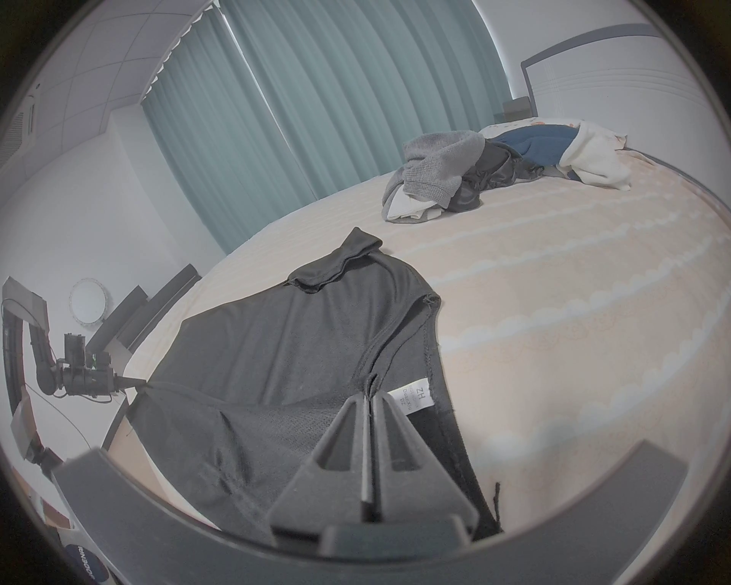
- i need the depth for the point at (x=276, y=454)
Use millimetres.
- 98 millimetres
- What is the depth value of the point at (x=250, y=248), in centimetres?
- 90.7 centimetres
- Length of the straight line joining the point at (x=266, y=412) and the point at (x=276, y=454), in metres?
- 0.038 metres
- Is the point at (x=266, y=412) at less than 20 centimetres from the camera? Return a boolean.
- true
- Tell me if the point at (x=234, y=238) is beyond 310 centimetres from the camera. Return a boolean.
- false
